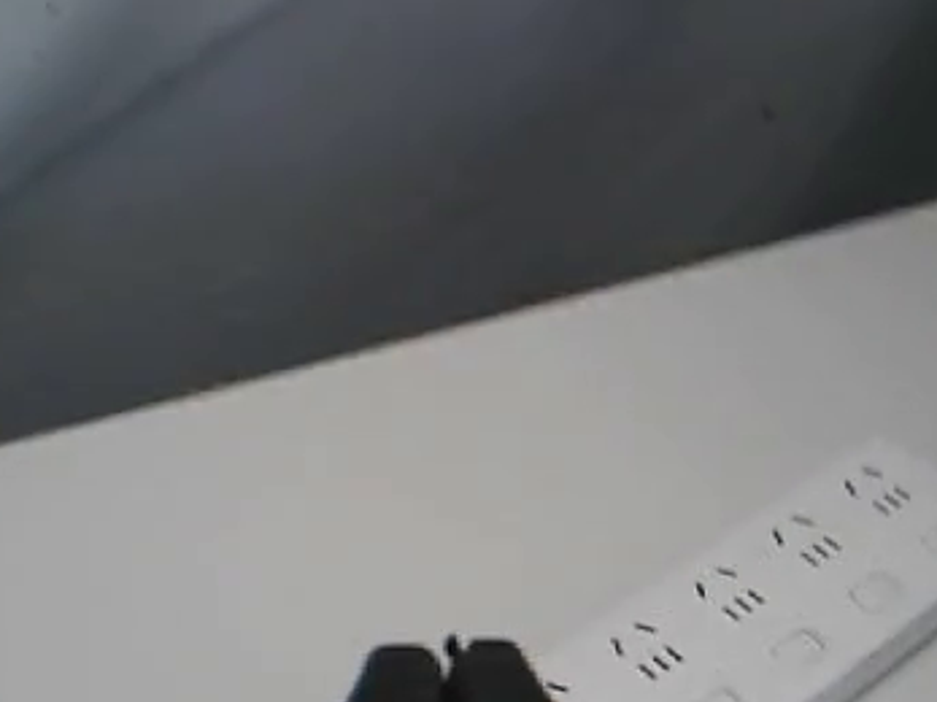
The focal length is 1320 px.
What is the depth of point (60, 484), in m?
0.595
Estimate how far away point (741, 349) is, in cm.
66.3
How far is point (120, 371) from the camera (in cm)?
96.8
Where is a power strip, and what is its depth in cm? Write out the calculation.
Pixel: (754, 641)
Edges: (724, 540), (848, 700)
Size in pixels = √((848 − 724)² + (700 − 540)²) = 202 px
Physical size ≈ 7.4 cm
Depth = focal length × physical size ÷ size in pixels = 1320 × 7.4 ÷ 202 = 48.4 cm
